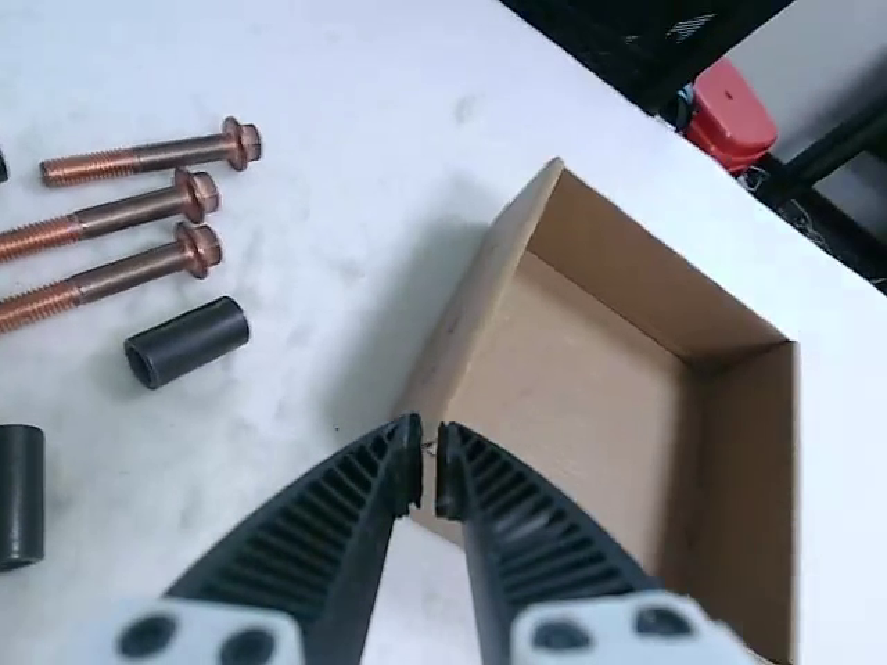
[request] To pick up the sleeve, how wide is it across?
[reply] 1.9 centimetres
